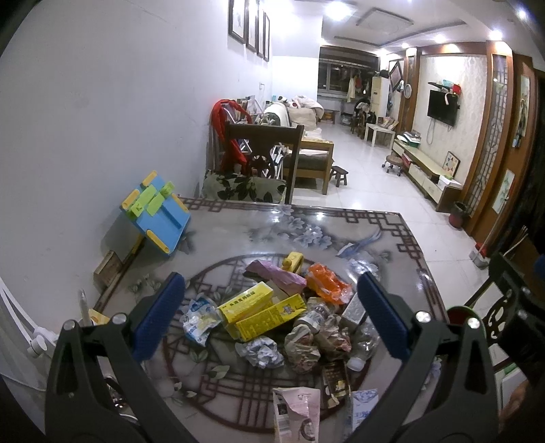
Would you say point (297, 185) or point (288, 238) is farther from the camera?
Point (297, 185).

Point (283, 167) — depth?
About 223.8 cm.

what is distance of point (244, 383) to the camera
About 27.7 cm.

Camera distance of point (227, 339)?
About 35.2 cm.

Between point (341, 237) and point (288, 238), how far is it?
About 16.0 cm.

